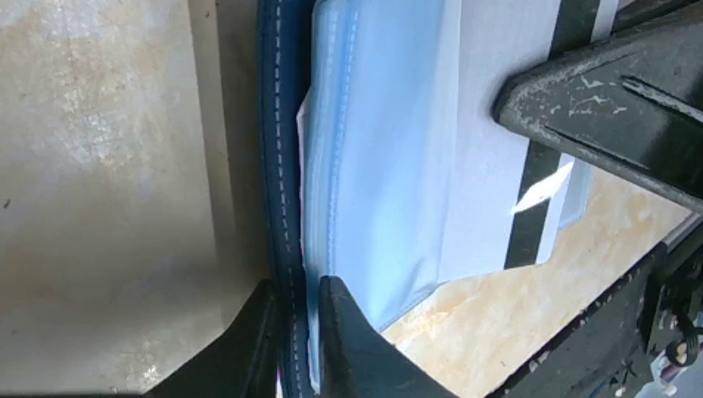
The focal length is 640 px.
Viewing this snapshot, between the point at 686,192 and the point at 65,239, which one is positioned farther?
the point at 686,192

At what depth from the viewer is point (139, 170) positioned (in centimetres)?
11.9

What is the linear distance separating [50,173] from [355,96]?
0.186 ft

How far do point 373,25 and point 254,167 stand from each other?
4.1 cm

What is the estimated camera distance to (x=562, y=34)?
0.591ft

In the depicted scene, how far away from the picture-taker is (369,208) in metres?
0.134

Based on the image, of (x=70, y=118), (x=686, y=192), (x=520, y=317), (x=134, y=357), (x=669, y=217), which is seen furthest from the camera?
(x=669, y=217)

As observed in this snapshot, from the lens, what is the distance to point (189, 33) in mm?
119

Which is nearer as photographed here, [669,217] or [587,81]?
[587,81]

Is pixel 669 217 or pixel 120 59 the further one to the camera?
pixel 669 217

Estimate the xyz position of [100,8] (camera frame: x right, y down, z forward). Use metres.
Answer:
(-0.042, -0.032, 0.105)

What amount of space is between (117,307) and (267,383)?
0.134ft

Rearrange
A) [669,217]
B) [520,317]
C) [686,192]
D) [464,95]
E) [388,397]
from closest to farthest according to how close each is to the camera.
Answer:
[388,397]
[464,95]
[686,192]
[520,317]
[669,217]

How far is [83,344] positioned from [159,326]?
0.057ft

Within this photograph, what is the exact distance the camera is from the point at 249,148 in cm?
13.8

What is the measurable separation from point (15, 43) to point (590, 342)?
326mm

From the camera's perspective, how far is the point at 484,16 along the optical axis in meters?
0.167

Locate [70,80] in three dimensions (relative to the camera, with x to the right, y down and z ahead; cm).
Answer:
(-4.8, -2.0, 10.5)

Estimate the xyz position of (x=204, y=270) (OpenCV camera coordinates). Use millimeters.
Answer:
(-33, 16, 139)

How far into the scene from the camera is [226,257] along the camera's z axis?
0.467 feet

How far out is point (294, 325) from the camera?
138 mm

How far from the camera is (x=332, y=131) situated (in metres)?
0.118

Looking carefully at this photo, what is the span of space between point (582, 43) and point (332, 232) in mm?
101
